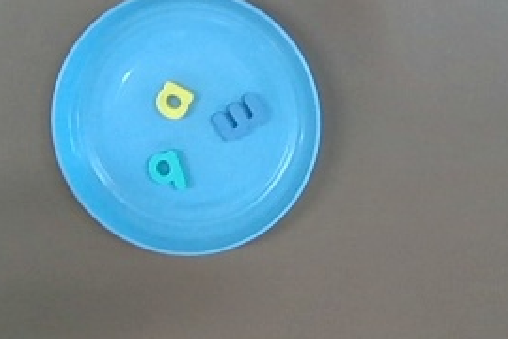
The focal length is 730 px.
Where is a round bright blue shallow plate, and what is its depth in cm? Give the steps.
Pixel: (204, 40)
Endpoints: (90, 25), (281, 216)
Size in pixels = √((281 - 90)² + (216 - 25)²) = 270 px
Real size ≈ 19.7 cm
Distance = focal length × real size / size in pixels = 730 × 19.7 / 270 = 53.3 cm
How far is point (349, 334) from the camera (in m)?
0.587
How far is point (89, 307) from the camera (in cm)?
58.4
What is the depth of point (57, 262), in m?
0.578
